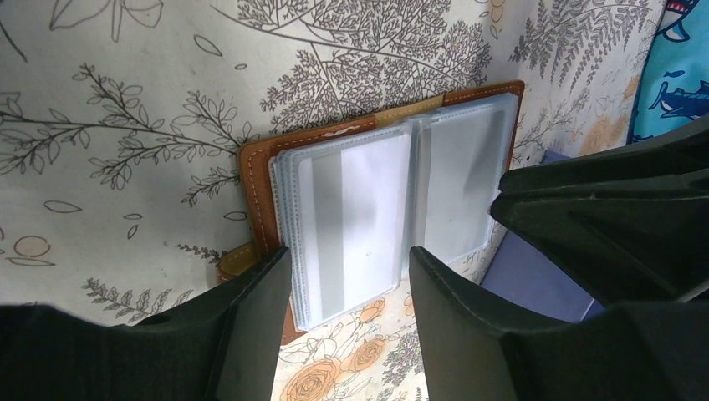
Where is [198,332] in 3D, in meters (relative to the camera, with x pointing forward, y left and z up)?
(0.062, 0.027, -0.022)

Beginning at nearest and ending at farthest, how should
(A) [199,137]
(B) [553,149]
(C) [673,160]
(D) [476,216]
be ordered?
(A) [199,137] → (C) [673,160] → (D) [476,216] → (B) [553,149]

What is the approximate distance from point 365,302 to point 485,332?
0.13m

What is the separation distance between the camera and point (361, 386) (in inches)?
9.73

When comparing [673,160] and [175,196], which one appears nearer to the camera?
[175,196]

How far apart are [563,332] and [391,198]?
12.3cm

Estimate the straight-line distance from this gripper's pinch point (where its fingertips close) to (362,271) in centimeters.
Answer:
2.9

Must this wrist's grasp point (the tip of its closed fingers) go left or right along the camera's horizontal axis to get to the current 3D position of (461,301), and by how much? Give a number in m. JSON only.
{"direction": "right", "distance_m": 0.028}

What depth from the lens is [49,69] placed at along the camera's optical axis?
88 millimetres

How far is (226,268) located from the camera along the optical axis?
0.14 m

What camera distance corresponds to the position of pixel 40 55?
0.283ft

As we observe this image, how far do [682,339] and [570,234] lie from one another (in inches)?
5.82

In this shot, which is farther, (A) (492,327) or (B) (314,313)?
(B) (314,313)

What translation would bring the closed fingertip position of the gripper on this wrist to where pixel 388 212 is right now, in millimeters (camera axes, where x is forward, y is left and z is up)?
(18, -17, 15)

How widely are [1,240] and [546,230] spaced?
0.656ft

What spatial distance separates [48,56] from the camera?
0.09 meters

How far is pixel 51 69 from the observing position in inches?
3.48

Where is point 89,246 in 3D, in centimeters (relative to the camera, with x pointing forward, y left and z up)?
(11.0, 8.3, -1.3)

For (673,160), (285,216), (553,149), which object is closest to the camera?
(285,216)

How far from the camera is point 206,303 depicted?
85mm

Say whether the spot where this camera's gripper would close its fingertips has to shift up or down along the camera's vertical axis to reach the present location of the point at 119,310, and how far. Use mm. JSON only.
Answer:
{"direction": "down", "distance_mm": 18}

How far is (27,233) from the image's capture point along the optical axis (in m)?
0.10

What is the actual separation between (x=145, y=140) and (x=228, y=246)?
50mm

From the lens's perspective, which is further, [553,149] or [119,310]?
[553,149]

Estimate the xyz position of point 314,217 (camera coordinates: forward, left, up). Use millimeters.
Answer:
(144, 17, -5)

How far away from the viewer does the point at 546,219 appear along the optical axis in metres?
0.17

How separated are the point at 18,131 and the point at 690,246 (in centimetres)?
22.6
